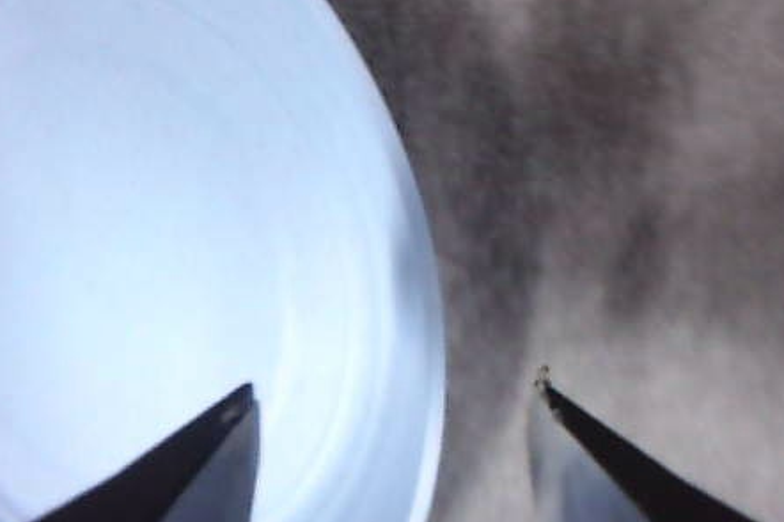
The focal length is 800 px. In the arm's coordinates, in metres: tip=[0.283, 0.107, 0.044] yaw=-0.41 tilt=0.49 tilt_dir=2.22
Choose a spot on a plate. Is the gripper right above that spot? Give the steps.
Plate: pixel (119, 197)
Where the gripper would land: (466, 354)
Error right in the picture ~ -0.084 m
Error up in the picture ~ 0.029 m
Picture right, in the arm's axes = (cos(yaw), sin(yaw)) = (cos(-0.41), sin(-0.41)) = (0.917, -0.399)
Picture up, in the arm's axes = (-sin(yaw), cos(yaw)) = (0.399, 0.917)
Move = error right * picture right + error up * picture up = -0.084 * (0.917, -0.399) + 0.029 * (0.399, 0.917) = (-0.065, 0.060) m
New position = tip + move = (0.283, 0.107) + (-0.065, 0.060) = (0.218, 0.167) m
Length of the move = sqrt((-0.065)**2 + 0.060**2) = 0.088 m
Lined up (within 0.02 m)? 0.088 >= 0.02, so no
